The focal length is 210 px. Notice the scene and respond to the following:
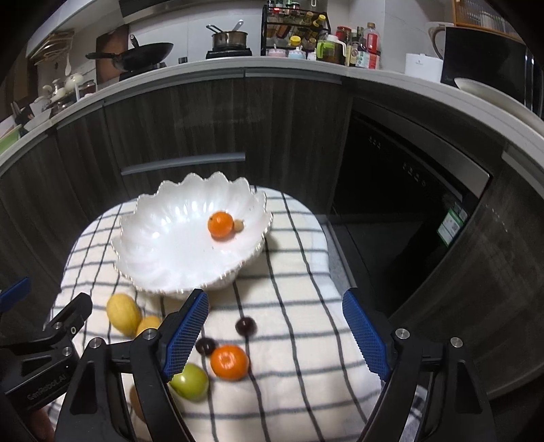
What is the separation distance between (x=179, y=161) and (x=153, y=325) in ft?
2.385

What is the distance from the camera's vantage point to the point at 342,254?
91.4 centimetres

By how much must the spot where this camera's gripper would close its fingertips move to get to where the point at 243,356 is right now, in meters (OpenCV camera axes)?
(-0.038, 0.106, 0.084)

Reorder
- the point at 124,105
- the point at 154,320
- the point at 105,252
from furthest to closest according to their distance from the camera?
1. the point at 124,105
2. the point at 105,252
3. the point at 154,320

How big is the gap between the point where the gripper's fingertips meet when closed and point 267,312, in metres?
0.175

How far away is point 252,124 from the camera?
71.4 cm

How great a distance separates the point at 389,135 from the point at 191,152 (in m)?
0.716

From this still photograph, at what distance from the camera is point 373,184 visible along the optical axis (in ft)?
2.025

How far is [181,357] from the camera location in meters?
0.072

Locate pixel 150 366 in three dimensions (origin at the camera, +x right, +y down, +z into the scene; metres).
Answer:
(-0.044, 0.047, 0.053)

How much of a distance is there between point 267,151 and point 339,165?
0.312m

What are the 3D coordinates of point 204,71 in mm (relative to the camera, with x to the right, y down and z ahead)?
(-246, -565, 535)

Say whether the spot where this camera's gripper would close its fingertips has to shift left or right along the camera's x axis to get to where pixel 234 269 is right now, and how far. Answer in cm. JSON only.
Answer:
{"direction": "left", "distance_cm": 5.2}

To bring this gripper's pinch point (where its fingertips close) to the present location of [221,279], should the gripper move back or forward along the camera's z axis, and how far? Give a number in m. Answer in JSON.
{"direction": "forward", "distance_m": 0.118}

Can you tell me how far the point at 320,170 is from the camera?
0.886 meters

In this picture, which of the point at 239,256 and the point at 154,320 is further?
the point at 239,256

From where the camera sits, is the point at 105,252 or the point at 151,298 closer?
the point at 151,298

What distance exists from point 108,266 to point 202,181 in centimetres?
27.1

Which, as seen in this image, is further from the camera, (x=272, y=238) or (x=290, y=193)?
(x=290, y=193)

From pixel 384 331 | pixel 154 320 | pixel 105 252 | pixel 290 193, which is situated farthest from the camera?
pixel 290 193

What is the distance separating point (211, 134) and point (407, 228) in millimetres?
736

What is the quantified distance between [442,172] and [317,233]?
12.11 inches

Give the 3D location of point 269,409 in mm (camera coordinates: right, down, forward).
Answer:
(-7, 209, 186)

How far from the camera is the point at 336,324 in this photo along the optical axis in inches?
10.73

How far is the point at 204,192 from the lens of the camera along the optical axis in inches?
16.85

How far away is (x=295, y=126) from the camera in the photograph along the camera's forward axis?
2.410 ft

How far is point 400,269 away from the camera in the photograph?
1.675ft
